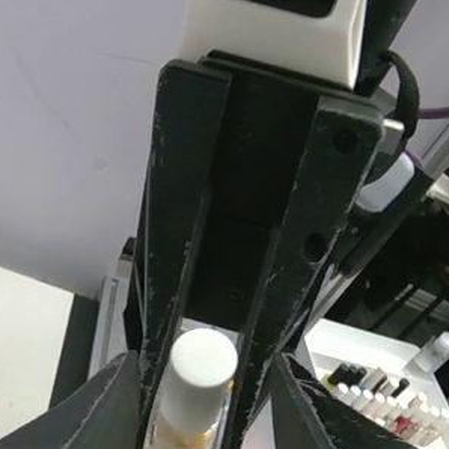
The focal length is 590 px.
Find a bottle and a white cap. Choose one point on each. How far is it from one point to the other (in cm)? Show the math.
Bottle: at (433, 356), depth ≈ 96.7 cm
White cap: at (201, 366), depth ≈ 14.1 cm
Offset across the image ≈ 37.7 cm
Depth offset = 96.7 - 14.1 = 82.6 cm
Distance = sqrt(offset across the image^2 + depth offset^2) = sqrt(37.7^2 + 82.6^2) = 90.8 cm
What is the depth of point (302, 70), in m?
0.19
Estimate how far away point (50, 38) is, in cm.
64.6
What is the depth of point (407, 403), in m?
0.87
